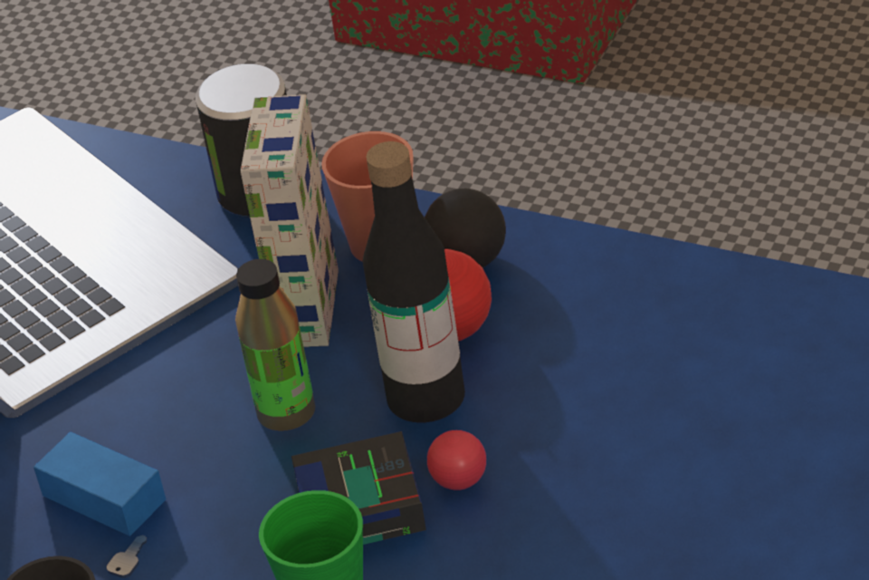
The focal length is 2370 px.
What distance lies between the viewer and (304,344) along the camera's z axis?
1855 millimetres

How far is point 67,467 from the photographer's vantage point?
173.9 cm

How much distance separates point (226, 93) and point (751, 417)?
1.683 feet

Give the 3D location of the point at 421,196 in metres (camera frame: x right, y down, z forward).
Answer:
(-0.011, -0.078, 1.983)

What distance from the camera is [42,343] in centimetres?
187.5

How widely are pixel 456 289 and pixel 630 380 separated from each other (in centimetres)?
14.8

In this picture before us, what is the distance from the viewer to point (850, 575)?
5.305 ft

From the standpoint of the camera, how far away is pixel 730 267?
187.0 centimetres

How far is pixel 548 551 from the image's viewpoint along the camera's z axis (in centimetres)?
166.5

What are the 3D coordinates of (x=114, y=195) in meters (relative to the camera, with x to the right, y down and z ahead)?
(-0.271, -0.080, 2.012)

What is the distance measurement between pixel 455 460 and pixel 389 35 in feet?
5.554

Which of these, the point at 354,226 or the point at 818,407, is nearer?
the point at 818,407

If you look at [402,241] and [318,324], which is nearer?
[402,241]

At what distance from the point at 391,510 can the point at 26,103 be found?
1.803 meters

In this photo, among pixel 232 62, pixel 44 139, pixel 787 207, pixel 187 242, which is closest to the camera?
pixel 187 242

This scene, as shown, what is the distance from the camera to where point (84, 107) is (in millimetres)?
3318

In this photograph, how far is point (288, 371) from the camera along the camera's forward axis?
5.748 feet
